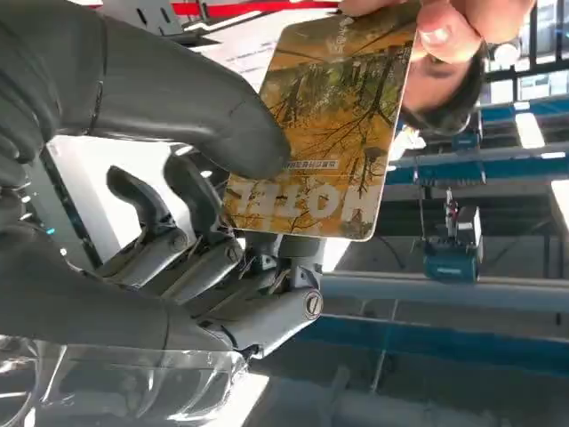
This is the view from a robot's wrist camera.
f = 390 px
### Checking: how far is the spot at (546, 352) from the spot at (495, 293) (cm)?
approximately 38.5 centimetres

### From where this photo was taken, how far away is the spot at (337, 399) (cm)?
approximately 205.3 centimetres

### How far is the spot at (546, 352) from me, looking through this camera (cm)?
approximately 171.7 centimetres

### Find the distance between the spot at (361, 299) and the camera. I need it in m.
approximately 2.491 metres

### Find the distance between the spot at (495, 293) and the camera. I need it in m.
approximately 2.035 metres

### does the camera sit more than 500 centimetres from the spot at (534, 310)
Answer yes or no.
no

